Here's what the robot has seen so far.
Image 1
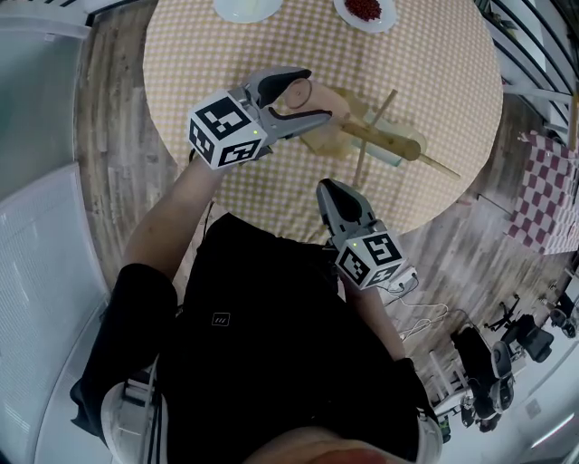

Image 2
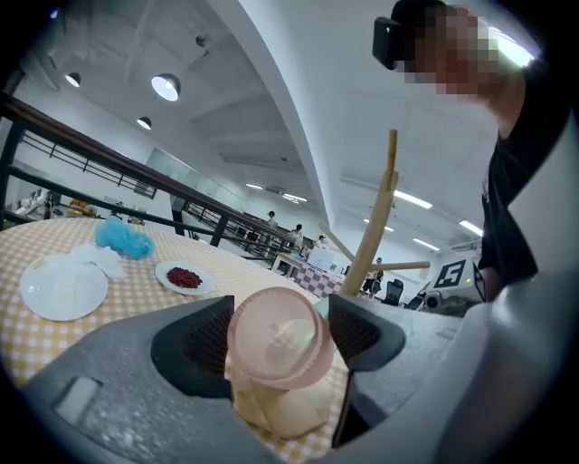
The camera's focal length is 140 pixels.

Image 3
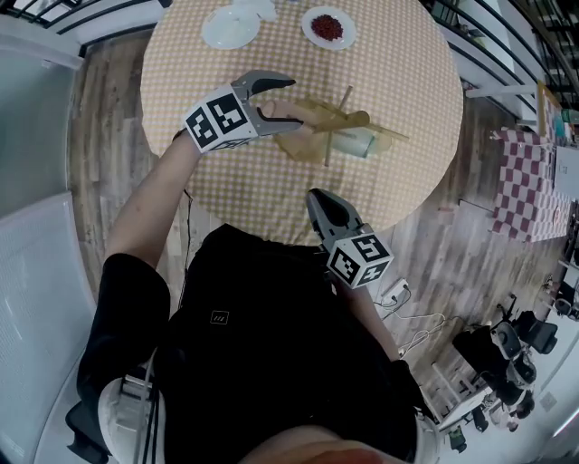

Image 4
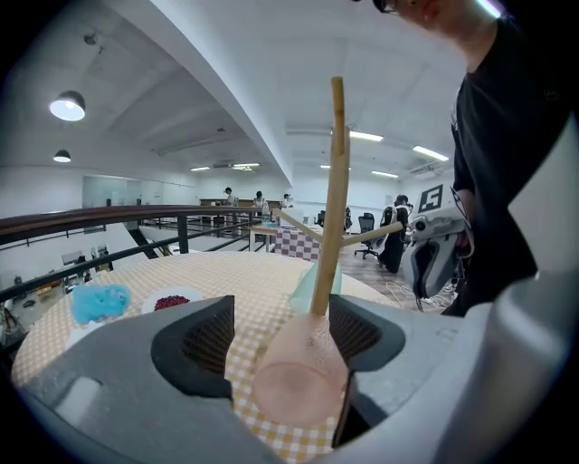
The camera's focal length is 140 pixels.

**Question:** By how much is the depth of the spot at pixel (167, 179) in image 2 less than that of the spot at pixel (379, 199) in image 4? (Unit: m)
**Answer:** 5.63 meters.

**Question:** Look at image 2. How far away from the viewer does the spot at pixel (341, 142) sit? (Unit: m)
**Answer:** Approximately 2.89 meters.

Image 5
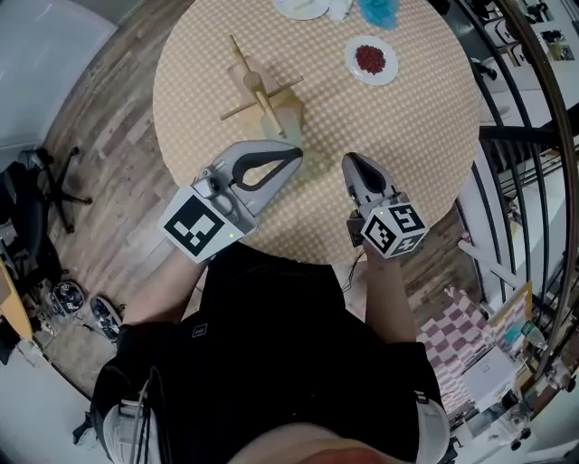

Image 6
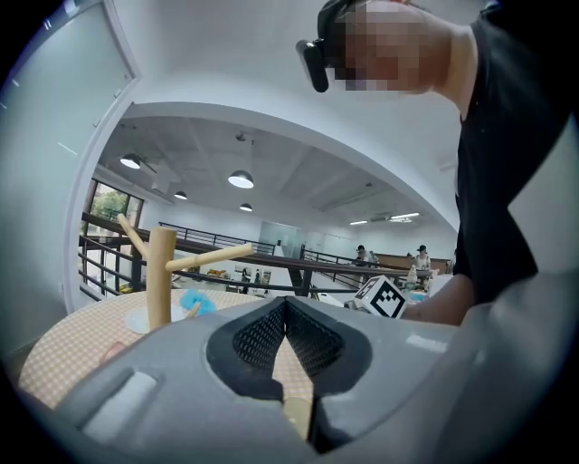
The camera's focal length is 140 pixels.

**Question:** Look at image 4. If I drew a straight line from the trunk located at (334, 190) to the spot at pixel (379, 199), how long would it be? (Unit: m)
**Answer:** Approximately 7.92 meters.

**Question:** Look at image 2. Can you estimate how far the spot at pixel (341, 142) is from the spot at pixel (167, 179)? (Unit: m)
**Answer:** Approximately 3.61 meters.

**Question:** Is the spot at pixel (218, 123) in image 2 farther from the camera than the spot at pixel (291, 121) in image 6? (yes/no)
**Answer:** Yes.

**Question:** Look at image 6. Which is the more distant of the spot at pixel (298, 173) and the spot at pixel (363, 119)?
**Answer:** The spot at pixel (298, 173).

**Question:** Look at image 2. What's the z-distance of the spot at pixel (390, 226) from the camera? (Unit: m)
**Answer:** Approximately 5.52 meters.

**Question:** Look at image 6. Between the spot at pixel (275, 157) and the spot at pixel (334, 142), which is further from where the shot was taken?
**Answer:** The spot at pixel (275, 157).

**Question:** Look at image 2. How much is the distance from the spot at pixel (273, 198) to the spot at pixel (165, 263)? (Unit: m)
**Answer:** Approximately 6.73 meters.

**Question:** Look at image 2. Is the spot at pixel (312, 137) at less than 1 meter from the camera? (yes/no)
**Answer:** No.

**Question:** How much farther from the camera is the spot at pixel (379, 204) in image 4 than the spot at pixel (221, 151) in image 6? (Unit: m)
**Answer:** 2.65 meters.

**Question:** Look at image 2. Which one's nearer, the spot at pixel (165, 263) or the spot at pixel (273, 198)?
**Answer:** The spot at pixel (165, 263).

